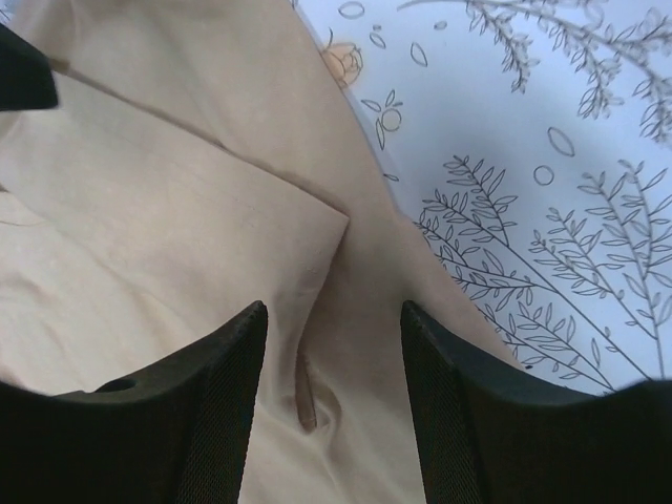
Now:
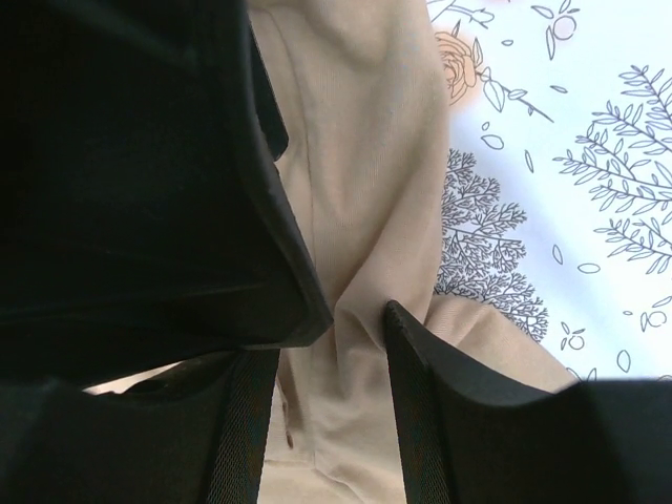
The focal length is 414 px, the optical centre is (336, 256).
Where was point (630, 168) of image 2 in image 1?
[461, 255]
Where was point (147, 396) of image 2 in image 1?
on the gripper
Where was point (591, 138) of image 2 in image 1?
[424, 224]
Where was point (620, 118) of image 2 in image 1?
[447, 206]
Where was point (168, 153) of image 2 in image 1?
moved
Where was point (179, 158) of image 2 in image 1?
moved
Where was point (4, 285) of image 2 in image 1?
out of view
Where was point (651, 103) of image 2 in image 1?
[475, 192]
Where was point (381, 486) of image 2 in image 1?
out of view
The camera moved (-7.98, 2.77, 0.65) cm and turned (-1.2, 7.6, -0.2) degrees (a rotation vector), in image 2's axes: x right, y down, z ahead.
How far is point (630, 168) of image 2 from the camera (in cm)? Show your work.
Same point in image 1: (461, 255)
Lens distortion: small
Corrected for the turn = (461, 255) rotated by (1.2, -7.6, 0.2) degrees = (403, 247)
Parallax in x = 403 - 630 = -227 px
Pixels from centre = 403 - 336 = 67 px
Depth = (focal length * move right - pixels from centre * move ahead) / parallax = (414 * (-7.98) - 67 * 0.65) / (-227) = (-3303.72 - 43.55) / (-227) = -3347.27 / (-227) = 14.7 cm
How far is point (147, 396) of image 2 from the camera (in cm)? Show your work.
Same point in image 1: it moves with the camera, so can't triangulate
Depth by eye ≈ 6.6 cm
